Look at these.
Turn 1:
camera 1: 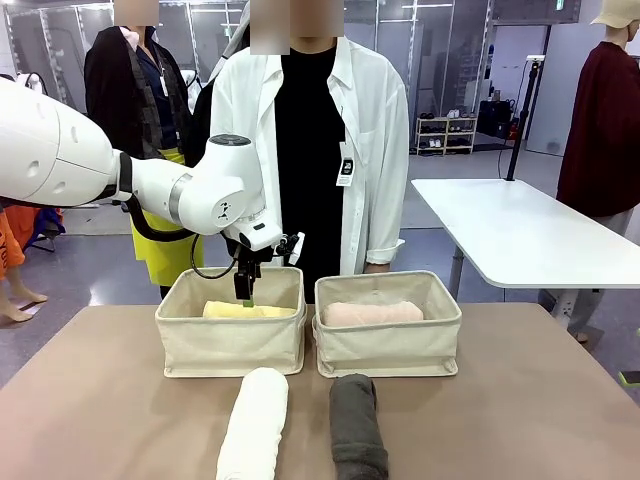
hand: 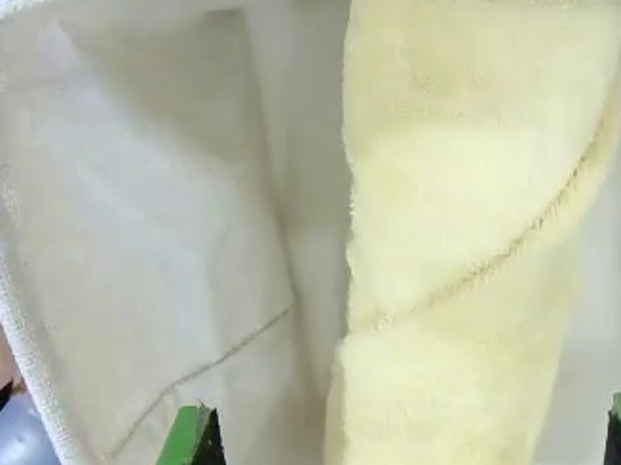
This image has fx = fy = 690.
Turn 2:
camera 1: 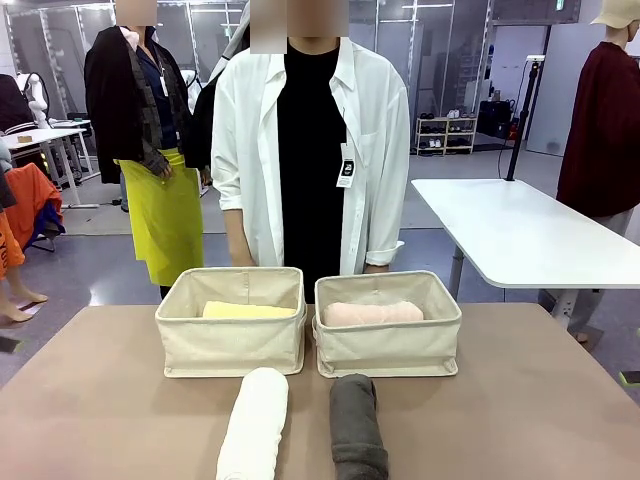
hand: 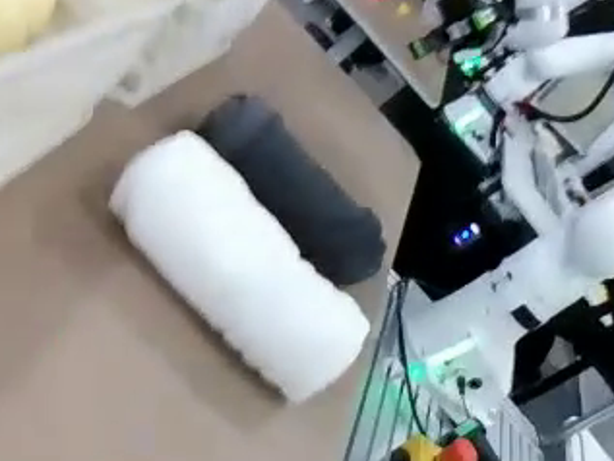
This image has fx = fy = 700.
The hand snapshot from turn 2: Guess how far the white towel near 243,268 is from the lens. Approximately 47.4 centimetres
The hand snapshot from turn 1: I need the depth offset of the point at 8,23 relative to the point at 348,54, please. Approximately -4.5 centimetres
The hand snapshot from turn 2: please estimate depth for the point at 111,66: Approximately 45.1 centimetres
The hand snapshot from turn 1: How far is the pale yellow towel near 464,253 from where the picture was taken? Approximately 17.9 centimetres
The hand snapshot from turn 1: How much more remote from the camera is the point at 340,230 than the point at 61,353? Approximately 8.6 centimetres
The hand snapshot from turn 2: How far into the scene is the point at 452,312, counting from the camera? Approximately 102.4 centimetres
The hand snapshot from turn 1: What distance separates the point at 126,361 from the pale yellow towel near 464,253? Approximately 10.4 centimetres
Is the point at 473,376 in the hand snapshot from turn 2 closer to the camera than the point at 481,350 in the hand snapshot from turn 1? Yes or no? No
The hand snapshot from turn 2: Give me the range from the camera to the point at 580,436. Approximately 121.6 centimetres
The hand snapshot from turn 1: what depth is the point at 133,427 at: Approximately 20.4 centimetres
